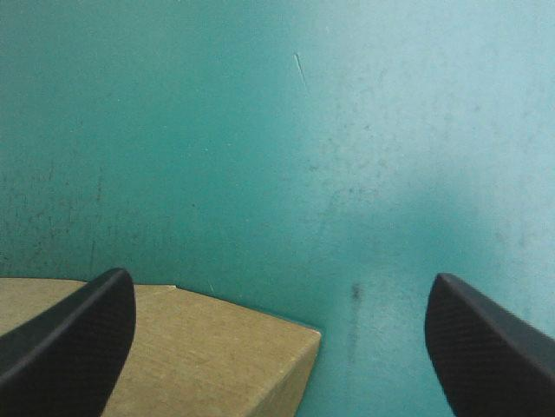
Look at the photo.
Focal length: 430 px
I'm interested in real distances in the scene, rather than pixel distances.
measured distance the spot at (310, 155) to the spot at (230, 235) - 7.4 cm
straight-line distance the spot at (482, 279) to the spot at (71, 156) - 28.9 cm
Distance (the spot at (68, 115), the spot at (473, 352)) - 31.8 cm
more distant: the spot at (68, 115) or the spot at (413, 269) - the spot at (68, 115)
